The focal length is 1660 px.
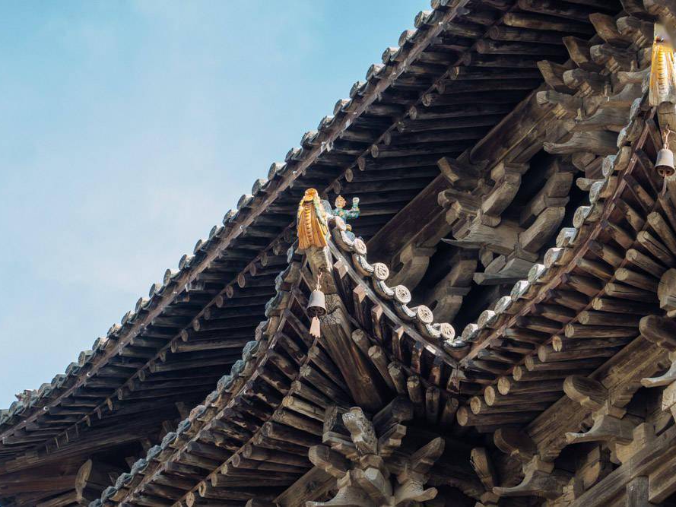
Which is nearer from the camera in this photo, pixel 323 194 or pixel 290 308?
pixel 290 308

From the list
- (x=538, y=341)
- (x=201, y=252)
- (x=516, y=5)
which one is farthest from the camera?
(x=201, y=252)

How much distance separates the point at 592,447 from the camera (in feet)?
39.2

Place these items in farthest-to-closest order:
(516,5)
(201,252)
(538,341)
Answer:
(201,252)
(516,5)
(538,341)

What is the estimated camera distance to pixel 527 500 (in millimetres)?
12415

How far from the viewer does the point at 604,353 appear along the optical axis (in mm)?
11559

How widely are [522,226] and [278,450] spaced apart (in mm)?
3057

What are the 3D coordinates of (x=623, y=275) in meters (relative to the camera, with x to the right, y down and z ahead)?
(1.87, 0.14, 10.89)

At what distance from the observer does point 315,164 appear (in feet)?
49.2

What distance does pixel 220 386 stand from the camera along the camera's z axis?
13533 mm

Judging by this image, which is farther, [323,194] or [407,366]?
[323,194]

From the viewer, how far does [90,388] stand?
17.3m

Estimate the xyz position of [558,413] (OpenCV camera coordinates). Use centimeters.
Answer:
(160, 117, 1208)

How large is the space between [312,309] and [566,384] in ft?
6.52

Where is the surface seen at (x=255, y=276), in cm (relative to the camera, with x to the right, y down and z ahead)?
(-80, 22, 1609)

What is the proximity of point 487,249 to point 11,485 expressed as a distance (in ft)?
23.9

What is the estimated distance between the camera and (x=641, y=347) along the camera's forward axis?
37.6ft

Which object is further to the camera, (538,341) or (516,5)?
(516,5)

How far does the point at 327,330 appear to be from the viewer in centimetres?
1258

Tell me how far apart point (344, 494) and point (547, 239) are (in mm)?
3073

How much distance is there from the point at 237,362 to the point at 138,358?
12.5 feet

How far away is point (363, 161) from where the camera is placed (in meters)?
15.0

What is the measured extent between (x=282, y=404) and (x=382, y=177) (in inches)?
118
